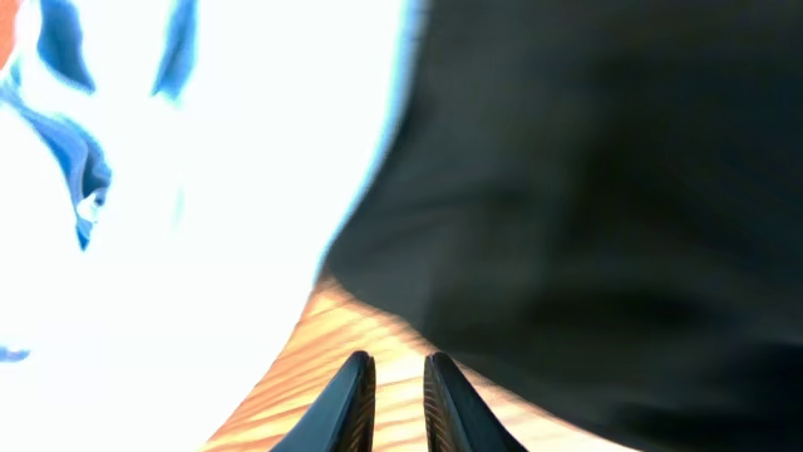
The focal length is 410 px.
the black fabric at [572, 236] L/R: Right
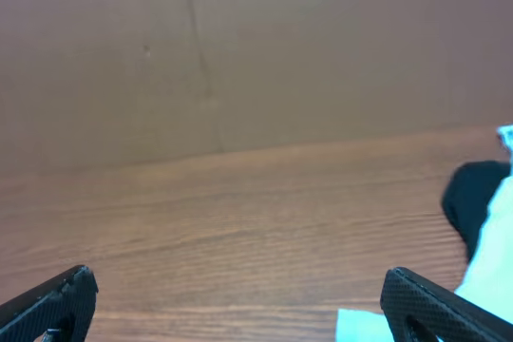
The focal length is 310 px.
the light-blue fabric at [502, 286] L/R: Right
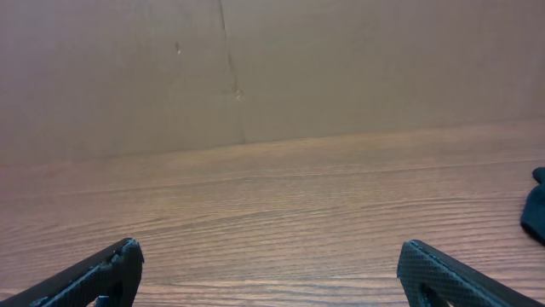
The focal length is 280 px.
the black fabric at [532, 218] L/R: Right
